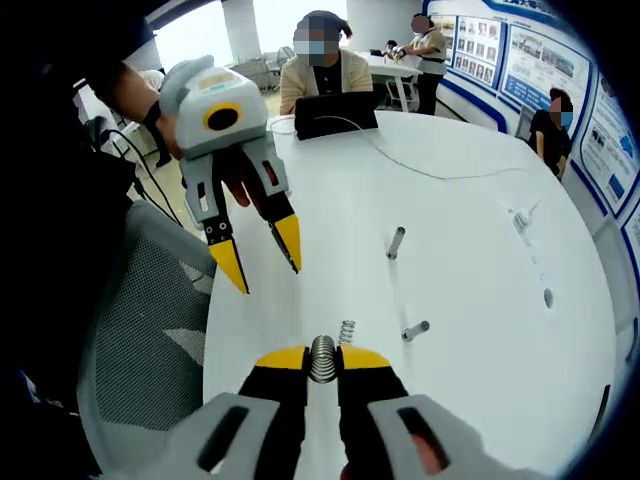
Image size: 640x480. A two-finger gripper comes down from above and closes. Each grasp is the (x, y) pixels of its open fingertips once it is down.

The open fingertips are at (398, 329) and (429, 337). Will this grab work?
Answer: Yes

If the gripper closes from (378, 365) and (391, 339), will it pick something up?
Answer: No

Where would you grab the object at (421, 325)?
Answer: [[407, 324], [422, 338]]

